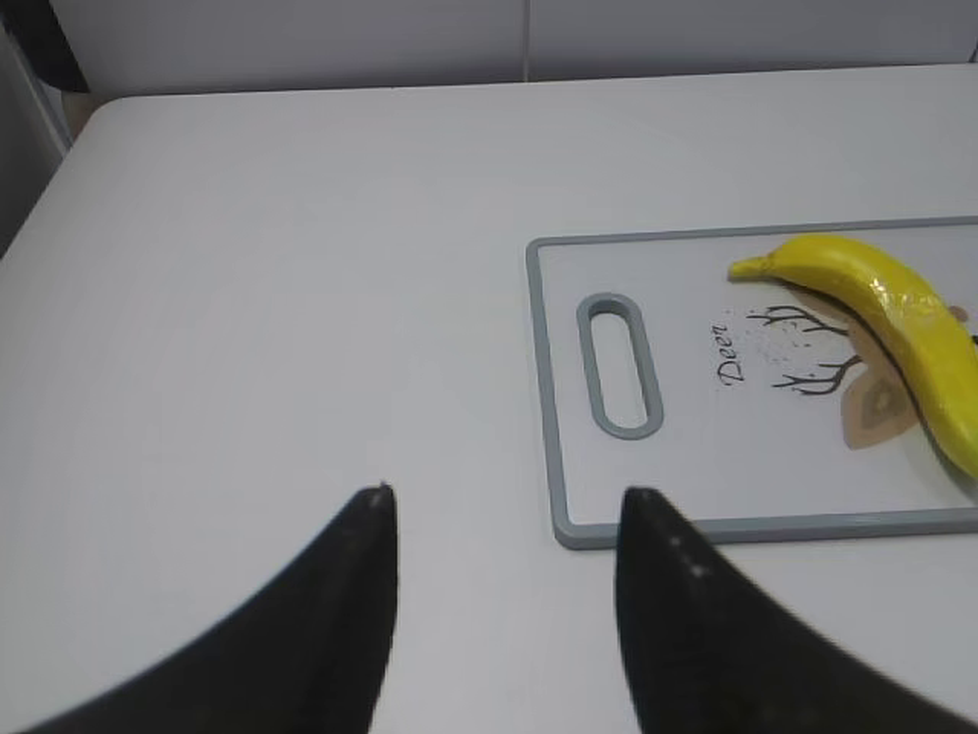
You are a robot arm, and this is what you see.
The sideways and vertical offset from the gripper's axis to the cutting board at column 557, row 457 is 3.1 cm to the right and 12.6 cm down.
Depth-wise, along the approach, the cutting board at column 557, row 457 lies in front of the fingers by 25.5 cm.
